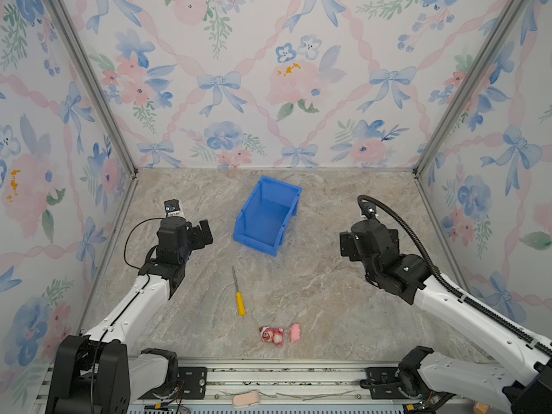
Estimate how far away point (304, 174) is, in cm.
121.6
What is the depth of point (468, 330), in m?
0.479
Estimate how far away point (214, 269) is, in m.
0.958
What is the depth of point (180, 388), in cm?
74.4
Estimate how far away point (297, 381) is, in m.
0.773
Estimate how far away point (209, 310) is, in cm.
87.7
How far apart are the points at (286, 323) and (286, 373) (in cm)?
12.4
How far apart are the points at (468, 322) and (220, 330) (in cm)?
59.6
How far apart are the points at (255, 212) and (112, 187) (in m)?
0.547
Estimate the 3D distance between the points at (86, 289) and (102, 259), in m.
0.111
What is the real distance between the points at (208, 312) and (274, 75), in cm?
75.3
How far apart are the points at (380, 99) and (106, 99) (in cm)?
92.6
